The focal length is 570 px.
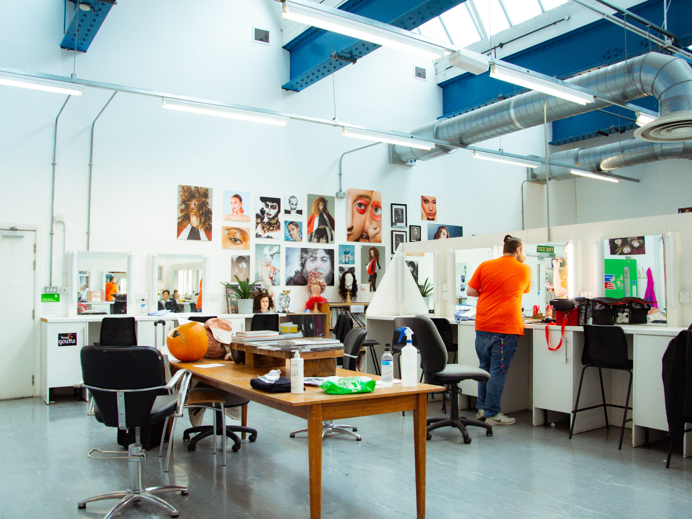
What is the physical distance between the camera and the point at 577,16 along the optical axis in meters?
7.70

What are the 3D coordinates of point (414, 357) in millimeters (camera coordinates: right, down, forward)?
(391, 558, 3210)

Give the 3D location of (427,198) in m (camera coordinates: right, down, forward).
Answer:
(1.49, -1.11, 10.33)

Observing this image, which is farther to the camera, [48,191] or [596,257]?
[48,191]

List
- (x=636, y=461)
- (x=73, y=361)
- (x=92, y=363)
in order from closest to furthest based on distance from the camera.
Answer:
1. (x=92, y=363)
2. (x=636, y=461)
3. (x=73, y=361)

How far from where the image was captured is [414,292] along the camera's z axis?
753cm

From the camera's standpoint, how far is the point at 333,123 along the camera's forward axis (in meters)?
6.98

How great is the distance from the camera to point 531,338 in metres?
5.95

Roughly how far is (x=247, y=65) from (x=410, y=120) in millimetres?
3143

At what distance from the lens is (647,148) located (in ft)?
29.8

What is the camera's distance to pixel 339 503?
3322 millimetres

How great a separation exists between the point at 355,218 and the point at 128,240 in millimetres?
3640

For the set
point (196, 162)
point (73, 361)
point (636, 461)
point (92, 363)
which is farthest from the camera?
point (196, 162)

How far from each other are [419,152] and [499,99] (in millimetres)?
1538

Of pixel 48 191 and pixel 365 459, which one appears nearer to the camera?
pixel 365 459

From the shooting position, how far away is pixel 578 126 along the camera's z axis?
35.4 ft

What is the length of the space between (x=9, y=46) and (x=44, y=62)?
0.40m

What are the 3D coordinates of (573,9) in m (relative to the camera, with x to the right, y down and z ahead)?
(3.16, -3.47, 7.78)

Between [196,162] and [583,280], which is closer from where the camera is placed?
[583,280]

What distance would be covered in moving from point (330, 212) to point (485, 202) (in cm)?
339

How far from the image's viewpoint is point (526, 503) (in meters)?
3.28

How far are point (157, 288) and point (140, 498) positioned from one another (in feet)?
15.8

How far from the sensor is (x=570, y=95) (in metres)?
5.98
